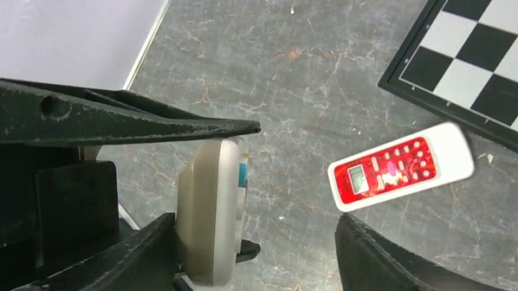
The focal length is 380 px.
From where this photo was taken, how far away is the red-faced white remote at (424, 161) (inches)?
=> 14 inches
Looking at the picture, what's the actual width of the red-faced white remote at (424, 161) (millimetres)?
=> 52 millimetres
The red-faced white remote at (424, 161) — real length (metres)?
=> 0.13 metres
